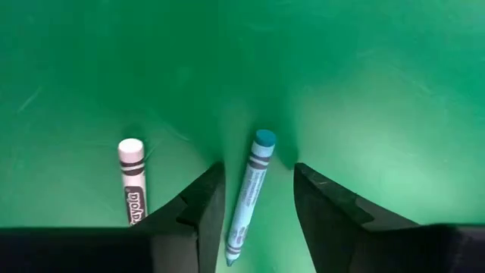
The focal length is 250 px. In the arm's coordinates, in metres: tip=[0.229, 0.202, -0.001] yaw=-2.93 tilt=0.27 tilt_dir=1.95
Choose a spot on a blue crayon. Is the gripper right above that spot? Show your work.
Blue crayon: at (250, 186)
Where the gripper would land: (265, 176)
Error right in the image ≈ -0.007 m
Error up in the image ≈ 0.001 m
Image right, in the arm's axes = (cos(yaw), sin(yaw)) = (cos(-2.93), sin(-2.93)) = (-0.978, -0.210)
Image up, in the arm's axes = (-sin(yaw), cos(yaw)) = (0.210, -0.978)
Move = error right × image right + error up × image up = -0.007 × (-0.978, -0.210) + 0.001 × (0.210, -0.978) = (0.007, 0.000) m
New position = tip + move = (0.229, 0.202) + (0.007, 0.000) = (0.236, 0.202) m
Length of the move = √(0.007² + 0.000²) = 0.007 m
Lined up (within 0.02 m)? 0.007 < 0.02, so yes
